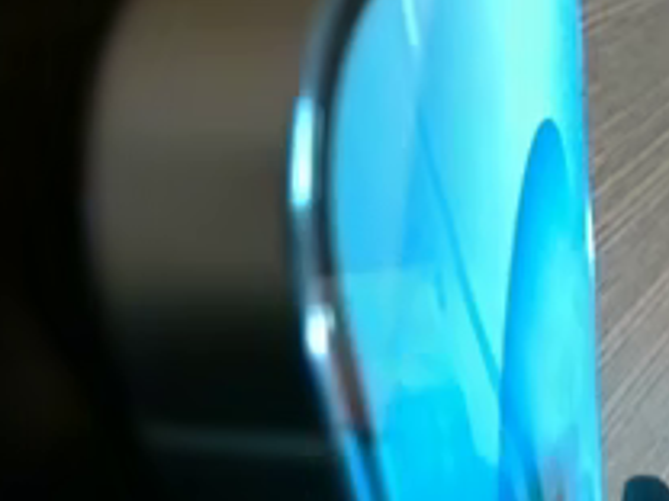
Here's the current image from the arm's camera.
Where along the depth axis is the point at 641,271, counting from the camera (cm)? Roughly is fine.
It's roughly 15 cm from the lens.
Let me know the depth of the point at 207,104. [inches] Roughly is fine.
It's about 2 in away.
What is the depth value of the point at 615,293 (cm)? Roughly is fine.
Approximately 15 cm.
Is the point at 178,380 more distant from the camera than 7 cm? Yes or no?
No
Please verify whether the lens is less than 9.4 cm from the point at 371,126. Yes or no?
Yes
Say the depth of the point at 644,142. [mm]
142 mm from the camera.
